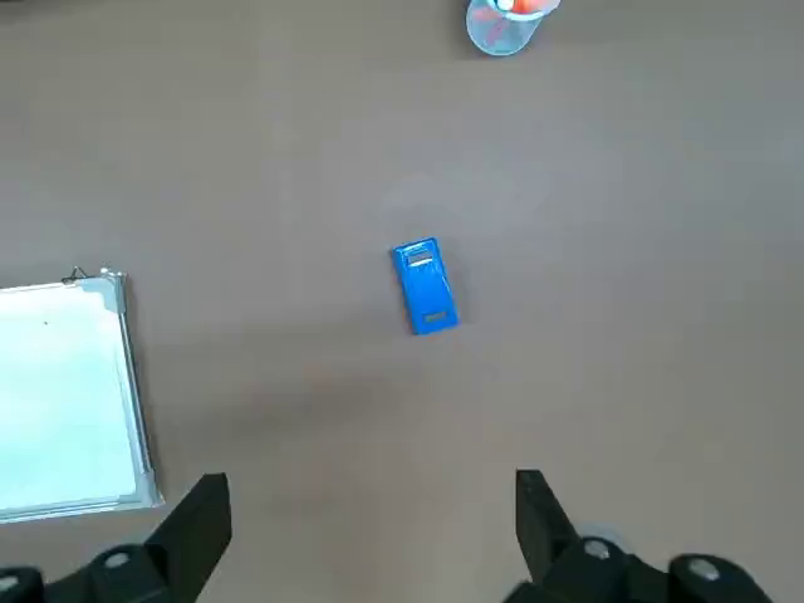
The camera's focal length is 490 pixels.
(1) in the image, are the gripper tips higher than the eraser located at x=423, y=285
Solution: no
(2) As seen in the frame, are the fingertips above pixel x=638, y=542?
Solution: yes
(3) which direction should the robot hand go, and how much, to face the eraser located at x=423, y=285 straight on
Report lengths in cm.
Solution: 3.1cm right, 2.7cm up
